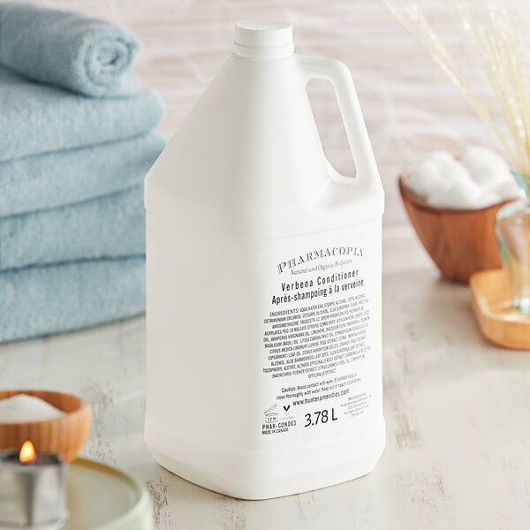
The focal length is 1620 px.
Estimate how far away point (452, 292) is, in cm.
149.2
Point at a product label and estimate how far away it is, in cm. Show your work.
Position in the image: (321, 331)
Endpoints: (299, 435), (341, 230)
Apparent size = √((341 - 299)² + (435 - 230)²) = 209 px
Real size ≈ 13.6 cm
Depth = focal length × real size / apparent size = 1620 × 13.6 / 209 = 105.4 cm
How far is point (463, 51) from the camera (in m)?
1.63
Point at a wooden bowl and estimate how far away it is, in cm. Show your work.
Position in the image: (454, 235)
Endpoints: (399, 192), (500, 266)
Apparent size = √((500 - 399)² + (266 - 192)²) = 125 px
Real size ≈ 11.3 cm
Depth = focal length × real size / apparent size = 1620 × 11.3 / 125 = 146.4 cm
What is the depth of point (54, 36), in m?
1.33
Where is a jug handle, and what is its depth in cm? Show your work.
Position in the image: (348, 116)
Endpoints: (320, 57), (376, 186)
Apparent size = √((376 - 320)² + (186 - 57)²) = 141 px
Real size ≈ 9.3 cm
Depth = focal length × real size / apparent size = 1620 × 9.3 / 141 = 106.9 cm
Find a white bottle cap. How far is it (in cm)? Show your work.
Position in the image: (264, 34)
Endpoints: (236, 34), (291, 36)
Apparent size = √((291 - 236)² + (36 - 34)²) = 55 px
Real size ≈ 3.5 cm
Depth = focal length × real size / apparent size = 1620 × 3.5 / 55 = 103.1 cm
